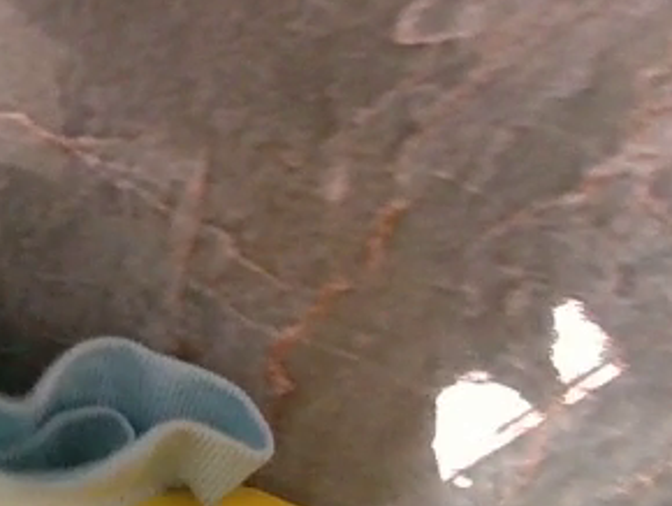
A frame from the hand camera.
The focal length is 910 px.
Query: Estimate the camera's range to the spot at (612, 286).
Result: 3.5 in
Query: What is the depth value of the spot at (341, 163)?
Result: 3.2 in
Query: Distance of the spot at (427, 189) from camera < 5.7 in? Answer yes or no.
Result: Yes
